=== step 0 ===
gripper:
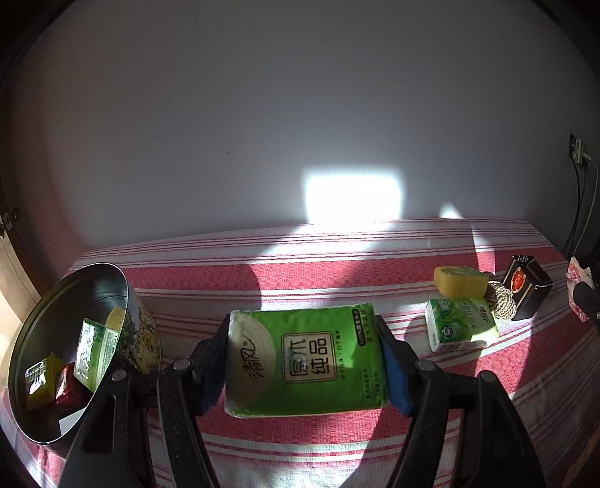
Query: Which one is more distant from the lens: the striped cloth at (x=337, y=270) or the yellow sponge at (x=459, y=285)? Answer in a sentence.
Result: Between the striped cloth at (x=337, y=270) and the yellow sponge at (x=459, y=285), the object deeper in the scene is the striped cloth.
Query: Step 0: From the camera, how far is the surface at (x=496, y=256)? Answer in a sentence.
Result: The distance between the lens and the surface at (x=496, y=256) is 286 millimeters.
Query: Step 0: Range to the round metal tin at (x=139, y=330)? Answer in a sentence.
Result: In camera coordinates, the round metal tin at (x=139, y=330) has a depth of 168 millimeters.
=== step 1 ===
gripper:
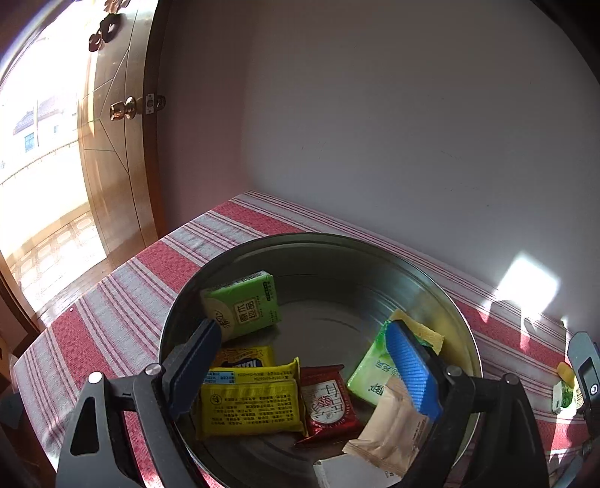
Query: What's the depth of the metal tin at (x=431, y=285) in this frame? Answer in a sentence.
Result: The distance between the camera and the metal tin at (x=431, y=285) comes out to 221 millimeters.
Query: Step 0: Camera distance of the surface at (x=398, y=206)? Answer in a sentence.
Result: Seen from the camera, the surface at (x=398, y=206) lies at a depth of 387 millimeters.
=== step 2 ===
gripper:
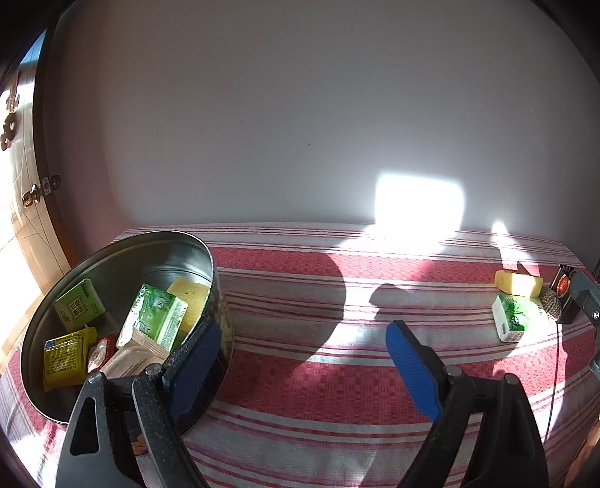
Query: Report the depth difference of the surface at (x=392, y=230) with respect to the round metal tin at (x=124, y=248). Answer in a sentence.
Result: From the camera, the surface at (x=392, y=230) is more distant than the round metal tin at (x=124, y=248) by 117 millimeters.
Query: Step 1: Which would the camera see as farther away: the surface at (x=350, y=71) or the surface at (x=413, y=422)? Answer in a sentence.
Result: Of the surface at (x=350, y=71) and the surface at (x=413, y=422), the camera is farther from the surface at (x=350, y=71).
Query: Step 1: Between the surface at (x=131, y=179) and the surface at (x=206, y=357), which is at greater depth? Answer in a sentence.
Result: Of the surface at (x=131, y=179) and the surface at (x=206, y=357), the one with the larger depth is the surface at (x=131, y=179).
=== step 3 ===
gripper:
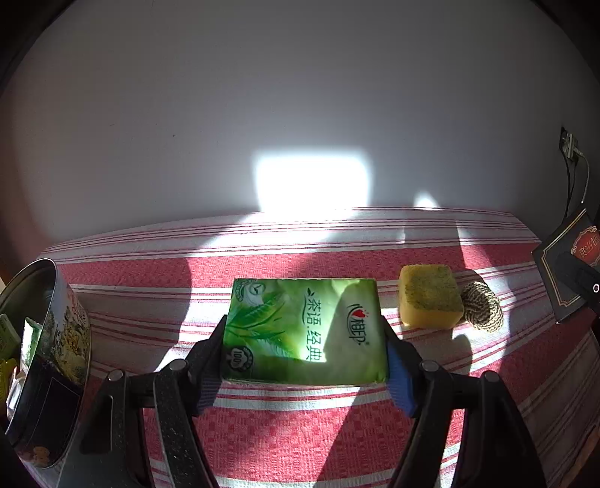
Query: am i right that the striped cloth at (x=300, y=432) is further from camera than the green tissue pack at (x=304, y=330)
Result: yep
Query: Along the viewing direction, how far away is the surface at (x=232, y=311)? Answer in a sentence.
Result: Seen from the camera, the surface at (x=232, y=311) lies at a depth of 97 millimeters.
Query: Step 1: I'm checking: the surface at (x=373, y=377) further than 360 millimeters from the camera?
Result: nope
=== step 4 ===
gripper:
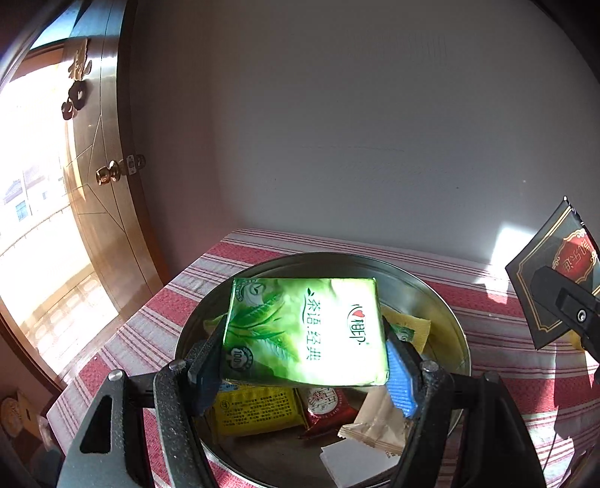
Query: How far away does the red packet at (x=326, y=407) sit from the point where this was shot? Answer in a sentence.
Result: The camera sees the red packet at (x=326, y=407) at a depth of 159 millimeters.
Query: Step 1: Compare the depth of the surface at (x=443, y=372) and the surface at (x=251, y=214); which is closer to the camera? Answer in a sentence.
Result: Of the surface at (x=443, y=372) and the surface at (x=251, y=214), nearest the camera position is the surface at (x=443, y=372).
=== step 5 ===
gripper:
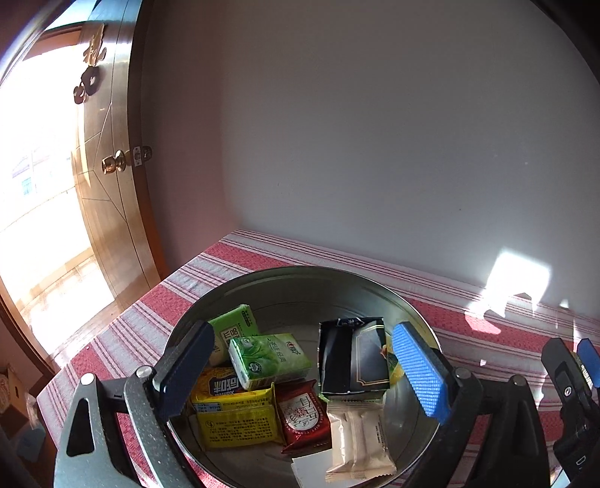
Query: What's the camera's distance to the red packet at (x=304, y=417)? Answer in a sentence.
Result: The camera depth at the red packet at (x=304, y=417) is 165 millimeters.
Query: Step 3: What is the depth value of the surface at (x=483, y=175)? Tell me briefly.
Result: The depth of the surface at (x=483, y=175) is 330 millimeters.
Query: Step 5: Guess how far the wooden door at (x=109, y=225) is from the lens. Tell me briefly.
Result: The depth of the wooden door at (x=109, y=225) is 663 millimeters.
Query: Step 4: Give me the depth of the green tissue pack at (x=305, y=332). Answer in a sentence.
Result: From the lens, the green tissue pack at (x=305, y=332) is about 91 millimeters away.
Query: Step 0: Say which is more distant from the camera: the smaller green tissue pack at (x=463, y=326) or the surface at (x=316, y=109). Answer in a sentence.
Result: Of the smaller green tissue pack at (x=463, y=326) and the surface at (x=316, y=109), the one farther from the camera is the surface at (x=316, y=109).
